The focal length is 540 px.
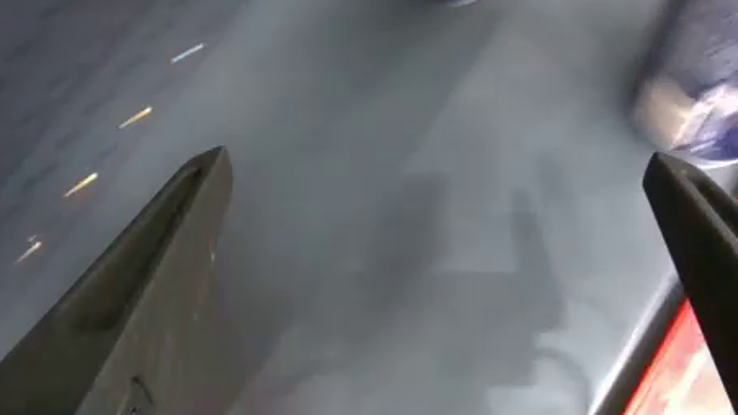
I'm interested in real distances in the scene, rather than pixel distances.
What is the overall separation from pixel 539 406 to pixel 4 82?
0.293 metres

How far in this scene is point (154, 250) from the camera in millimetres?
100

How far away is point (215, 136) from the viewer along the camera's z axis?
32.0 cm

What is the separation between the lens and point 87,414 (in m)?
0.072

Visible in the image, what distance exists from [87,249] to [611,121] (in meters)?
0.299

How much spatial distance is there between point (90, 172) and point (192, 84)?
0.255ft

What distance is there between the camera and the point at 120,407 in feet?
0.263

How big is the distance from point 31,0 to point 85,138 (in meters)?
0.076

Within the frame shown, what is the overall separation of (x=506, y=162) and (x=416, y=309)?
85mm

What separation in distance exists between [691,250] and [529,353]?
5.79 inches

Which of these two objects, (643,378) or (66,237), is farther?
(66,237)

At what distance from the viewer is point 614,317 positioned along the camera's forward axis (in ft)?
0.768

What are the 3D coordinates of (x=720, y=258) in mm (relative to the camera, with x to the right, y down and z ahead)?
(63, 9, 93)

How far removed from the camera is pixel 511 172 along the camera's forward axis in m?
0.265

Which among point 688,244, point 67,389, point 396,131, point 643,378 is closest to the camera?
point 67,389

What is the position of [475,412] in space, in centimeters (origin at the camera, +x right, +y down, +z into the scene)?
(4.7, 9.1, 23.8)

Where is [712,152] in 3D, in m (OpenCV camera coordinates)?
(0.151, -0.024, 0.226)

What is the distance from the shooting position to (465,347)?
247 millimetres

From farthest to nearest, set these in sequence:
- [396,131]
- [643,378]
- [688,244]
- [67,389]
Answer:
[396,131] → [643,378] → [688,244] → [67,389]

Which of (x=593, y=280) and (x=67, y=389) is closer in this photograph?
(x=67, y=389)

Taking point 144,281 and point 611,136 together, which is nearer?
point 144,281

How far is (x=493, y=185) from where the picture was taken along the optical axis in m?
0.266

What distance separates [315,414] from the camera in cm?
25.8
